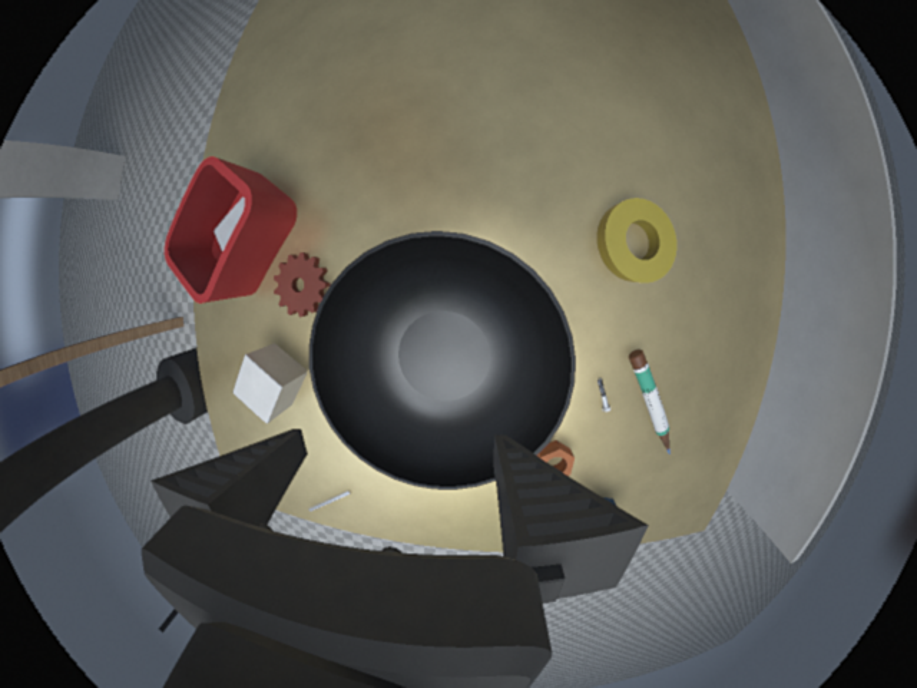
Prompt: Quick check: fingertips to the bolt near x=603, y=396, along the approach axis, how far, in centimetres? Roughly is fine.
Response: Approx. 11 cm.

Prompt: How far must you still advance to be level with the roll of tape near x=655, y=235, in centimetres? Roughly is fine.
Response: It's 10 cm.

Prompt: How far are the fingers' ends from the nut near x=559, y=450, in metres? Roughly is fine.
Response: 0.17 m, roughly.

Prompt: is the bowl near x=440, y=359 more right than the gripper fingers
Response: Yes

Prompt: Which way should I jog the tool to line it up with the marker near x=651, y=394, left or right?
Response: The answer is right.

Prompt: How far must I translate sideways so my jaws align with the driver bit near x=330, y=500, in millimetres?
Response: 115 mm left.

